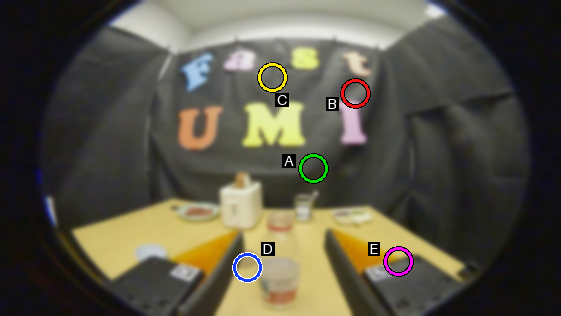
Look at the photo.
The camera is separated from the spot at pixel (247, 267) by 30.6 cm.
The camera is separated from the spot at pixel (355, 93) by 91.9 cm.
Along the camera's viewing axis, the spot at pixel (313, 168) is 88.2 cm out.
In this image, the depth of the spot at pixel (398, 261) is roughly 6.1 cm.
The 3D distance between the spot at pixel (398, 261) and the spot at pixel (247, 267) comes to 36.0 cm.
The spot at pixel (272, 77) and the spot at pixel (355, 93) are 54.5 cm apart.
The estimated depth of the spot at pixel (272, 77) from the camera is 97.4 cm.
